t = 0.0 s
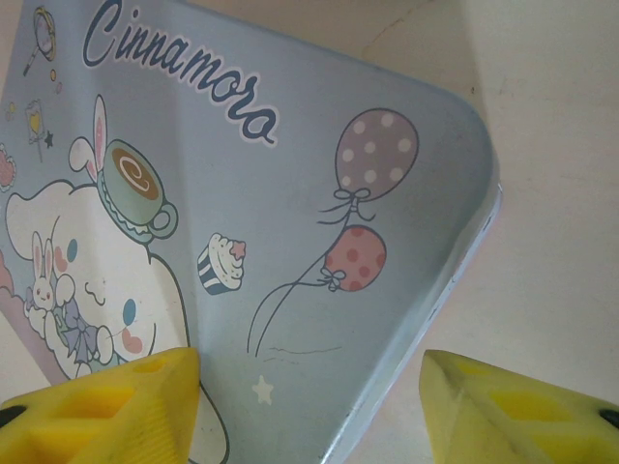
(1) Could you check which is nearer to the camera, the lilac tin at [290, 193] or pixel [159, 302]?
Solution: The lilac tin at [290, 193]
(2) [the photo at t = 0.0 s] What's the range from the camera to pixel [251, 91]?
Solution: 3.3 inches
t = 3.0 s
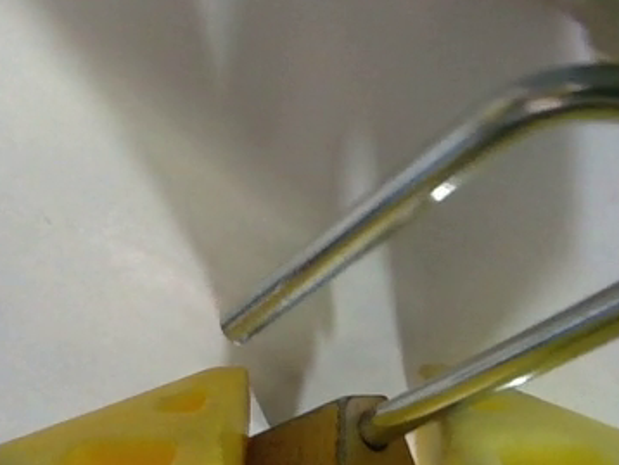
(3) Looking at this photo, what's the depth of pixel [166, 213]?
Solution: 4.0 inches
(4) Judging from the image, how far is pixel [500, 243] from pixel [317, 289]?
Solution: 1.0 inches
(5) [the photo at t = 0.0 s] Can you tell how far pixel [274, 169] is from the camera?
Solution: 3.2 inches
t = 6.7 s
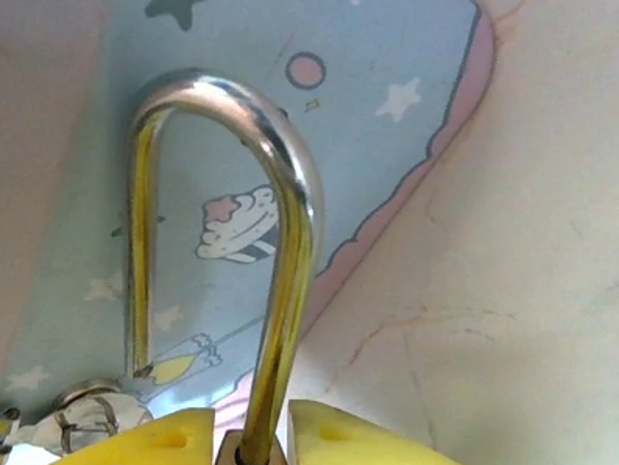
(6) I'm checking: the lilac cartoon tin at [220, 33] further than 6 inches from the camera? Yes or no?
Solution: No
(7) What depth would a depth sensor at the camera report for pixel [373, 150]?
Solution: 3.7 inches
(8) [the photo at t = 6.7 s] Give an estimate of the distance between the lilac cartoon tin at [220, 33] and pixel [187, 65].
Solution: 0.2 inches
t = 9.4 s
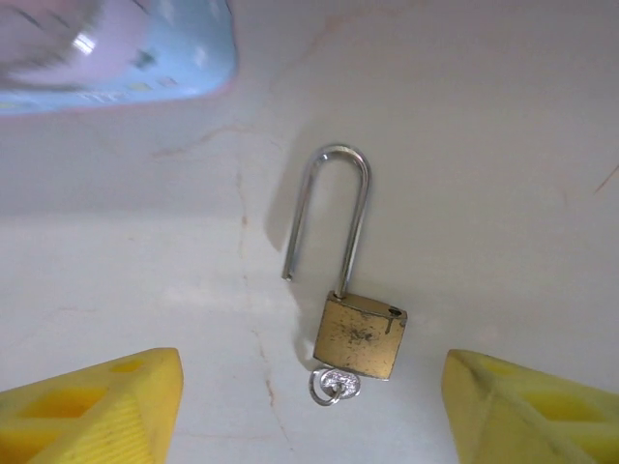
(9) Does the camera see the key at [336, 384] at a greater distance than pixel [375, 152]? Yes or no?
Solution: Yes
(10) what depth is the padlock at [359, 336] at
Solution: 5.4 inches
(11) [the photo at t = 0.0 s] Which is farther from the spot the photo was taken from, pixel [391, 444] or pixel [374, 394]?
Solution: Pixel [391, 444]
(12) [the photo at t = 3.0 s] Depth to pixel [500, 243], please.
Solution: 3.6 inches
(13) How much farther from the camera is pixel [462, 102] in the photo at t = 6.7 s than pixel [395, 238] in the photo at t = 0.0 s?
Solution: 1.0 inches
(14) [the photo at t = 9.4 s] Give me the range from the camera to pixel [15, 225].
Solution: 6.7 inches
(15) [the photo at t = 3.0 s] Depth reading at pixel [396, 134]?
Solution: 3.6 inches
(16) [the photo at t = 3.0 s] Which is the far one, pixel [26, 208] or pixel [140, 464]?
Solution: Pixel [26, 208]
